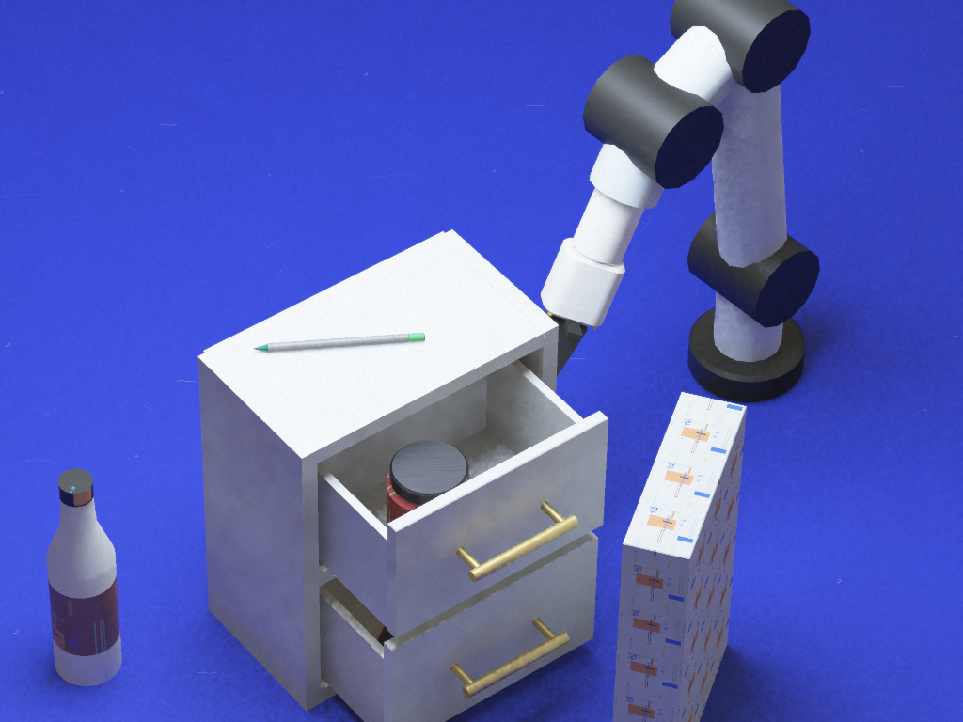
Checking: how far is the bottle located at [83, 588] from my camera right now?
=> 3.73m
Checking: how far is the point at [370, 536] from my camera right now?
=> 3.60m
Checking: how far is the pen located at [342, 342] from my camera right now?
=> 3.68m
Checking: how far is the point at [839, 682] from my camera right now?
=> 3.84m
Checking: how far is the box located at [680, 567] from my camera right now?
=> 3.54m
